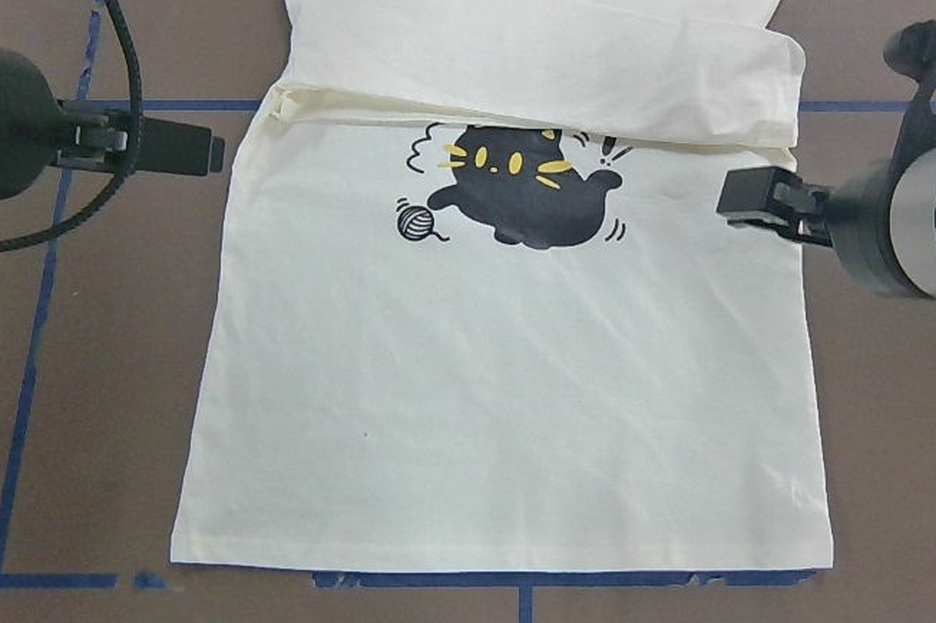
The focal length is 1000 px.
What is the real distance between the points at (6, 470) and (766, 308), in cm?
61.9
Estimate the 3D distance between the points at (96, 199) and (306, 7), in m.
0.25
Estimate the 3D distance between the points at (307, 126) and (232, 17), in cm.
14.0
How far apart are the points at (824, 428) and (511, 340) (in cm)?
26.0
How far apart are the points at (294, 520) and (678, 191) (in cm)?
41.0
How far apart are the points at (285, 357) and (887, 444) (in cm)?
48.8
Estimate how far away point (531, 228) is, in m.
0.85
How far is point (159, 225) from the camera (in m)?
0.85
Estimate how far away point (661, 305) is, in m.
0.83
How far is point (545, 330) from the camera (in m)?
0.82
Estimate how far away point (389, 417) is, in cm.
79.7
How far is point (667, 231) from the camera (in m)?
0.85
